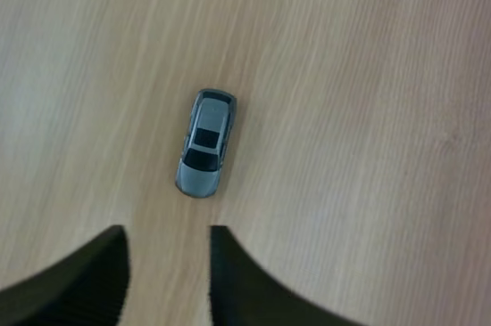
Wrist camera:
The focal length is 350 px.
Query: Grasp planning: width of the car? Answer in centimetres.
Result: I'd put it at 2.5 cm.
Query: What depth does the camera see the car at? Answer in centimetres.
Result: About 20.7 cm.
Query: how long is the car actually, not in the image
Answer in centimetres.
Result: I'd guess 6.7 cm.
